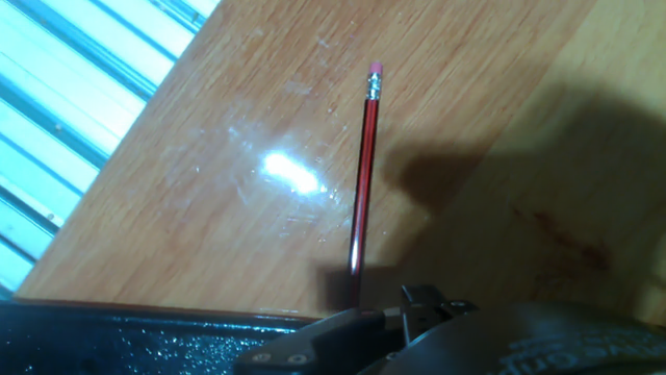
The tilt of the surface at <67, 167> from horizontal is 1°.
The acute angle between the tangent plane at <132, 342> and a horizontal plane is 1°.
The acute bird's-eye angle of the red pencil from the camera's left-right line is 85°.
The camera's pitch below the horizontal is 88°.
